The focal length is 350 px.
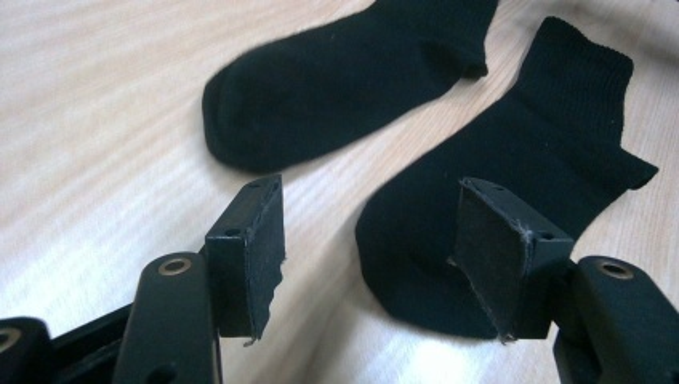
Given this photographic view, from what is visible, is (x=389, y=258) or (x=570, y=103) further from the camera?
(x=570, y=103)

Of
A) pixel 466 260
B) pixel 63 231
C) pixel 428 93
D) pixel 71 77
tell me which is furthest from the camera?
pixel 428 93

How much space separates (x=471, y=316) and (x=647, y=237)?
12.5 cm

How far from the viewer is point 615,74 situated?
0.246 meters

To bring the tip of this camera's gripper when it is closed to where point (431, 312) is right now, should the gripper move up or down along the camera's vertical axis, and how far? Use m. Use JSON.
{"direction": "down", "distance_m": 0.040}

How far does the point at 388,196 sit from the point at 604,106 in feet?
0.577

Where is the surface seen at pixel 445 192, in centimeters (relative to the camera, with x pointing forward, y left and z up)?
(16.7, -5.1, 0.0)

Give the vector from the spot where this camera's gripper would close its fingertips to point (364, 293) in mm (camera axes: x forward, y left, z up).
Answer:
(24, 0, -32)

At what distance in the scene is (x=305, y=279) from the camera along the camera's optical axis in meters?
0.135

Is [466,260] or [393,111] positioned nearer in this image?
[466,260]

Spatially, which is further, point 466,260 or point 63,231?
point 63,231

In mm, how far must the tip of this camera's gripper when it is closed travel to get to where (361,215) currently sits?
40

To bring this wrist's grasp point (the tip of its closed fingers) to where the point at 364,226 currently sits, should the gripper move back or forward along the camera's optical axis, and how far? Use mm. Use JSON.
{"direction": "forward", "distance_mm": 36}

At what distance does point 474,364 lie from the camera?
13.2 centimetres

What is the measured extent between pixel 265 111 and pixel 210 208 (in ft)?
0.179

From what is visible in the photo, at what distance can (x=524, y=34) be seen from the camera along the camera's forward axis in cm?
26.3

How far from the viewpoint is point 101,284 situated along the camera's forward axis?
119mm

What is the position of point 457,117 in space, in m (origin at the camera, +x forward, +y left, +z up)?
(0.200, -0.068, 0.043)

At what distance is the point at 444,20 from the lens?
24.5 centimetres

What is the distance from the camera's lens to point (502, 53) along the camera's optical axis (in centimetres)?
24.3

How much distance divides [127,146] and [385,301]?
0.125 meters

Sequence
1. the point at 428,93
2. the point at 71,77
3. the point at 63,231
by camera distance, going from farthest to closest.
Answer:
the point at 428,93 → the point at 71,77 → the point at 63,231

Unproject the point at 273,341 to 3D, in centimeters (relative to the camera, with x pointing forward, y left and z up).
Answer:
(12.2, 2.3, -5.2)

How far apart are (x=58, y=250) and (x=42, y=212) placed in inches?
0.69

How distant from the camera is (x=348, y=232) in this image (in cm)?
14.9

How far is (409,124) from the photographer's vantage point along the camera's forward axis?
189mm

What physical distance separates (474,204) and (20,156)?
16.8 cm
